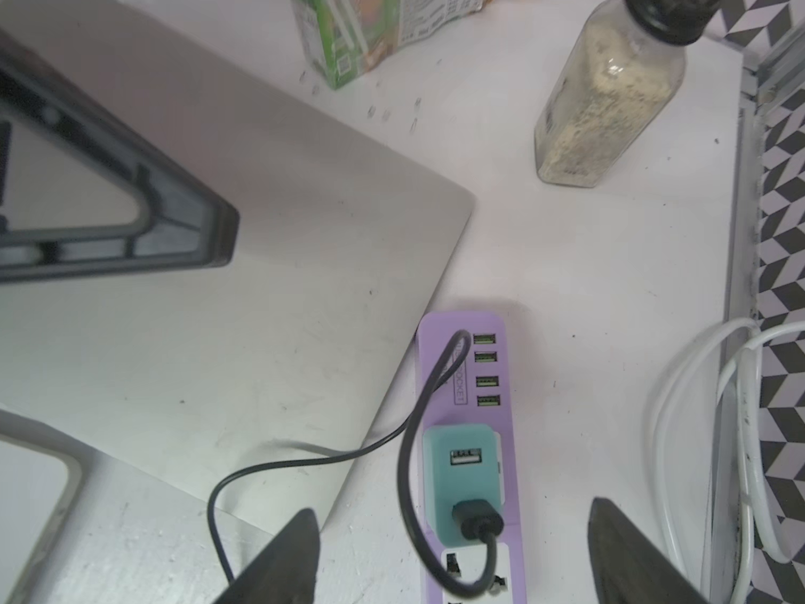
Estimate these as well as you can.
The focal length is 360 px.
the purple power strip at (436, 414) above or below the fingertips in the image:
above
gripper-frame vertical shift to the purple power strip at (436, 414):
down 40 millimeters
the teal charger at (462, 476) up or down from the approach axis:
down
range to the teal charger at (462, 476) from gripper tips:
70 millimeters
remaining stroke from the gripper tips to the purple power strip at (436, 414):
87 millimeters
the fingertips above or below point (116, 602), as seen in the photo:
above
